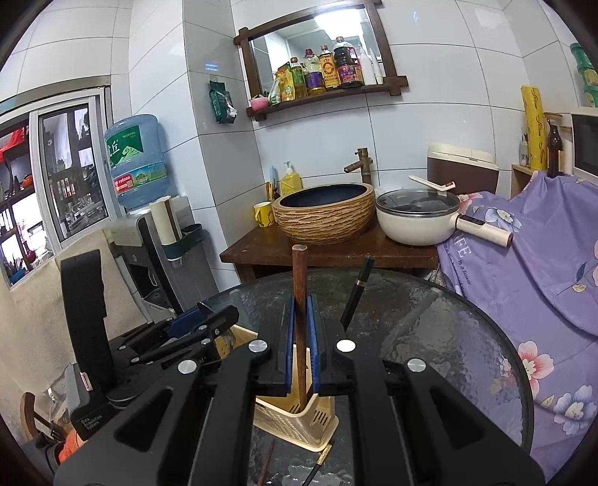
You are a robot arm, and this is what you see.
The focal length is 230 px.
Where along the depth axis is the spot at pixel (219, 66), counting from the camera? In centimeters, please. Roughly is fine. Number only.
=> 82
Tell me the distance from the viewpoint to the spot at pixel (404, 85). In centimeters, please. Roughly is fine. Number only.
=> 72
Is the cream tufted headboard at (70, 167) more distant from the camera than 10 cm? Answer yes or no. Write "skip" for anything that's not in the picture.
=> skip
